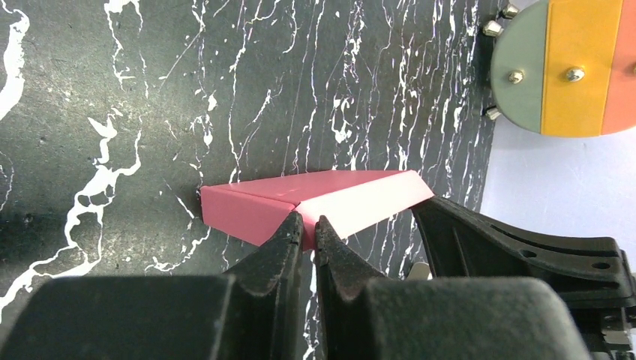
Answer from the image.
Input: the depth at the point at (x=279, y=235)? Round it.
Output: 11 centimeters
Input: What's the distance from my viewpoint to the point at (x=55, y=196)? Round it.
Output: 15 centimeters
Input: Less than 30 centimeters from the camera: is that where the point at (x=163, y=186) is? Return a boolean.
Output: True
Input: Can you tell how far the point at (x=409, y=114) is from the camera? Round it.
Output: 40 centimeters
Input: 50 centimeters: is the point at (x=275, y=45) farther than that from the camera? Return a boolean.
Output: False
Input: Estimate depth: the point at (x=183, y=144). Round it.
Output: 19 centimeters
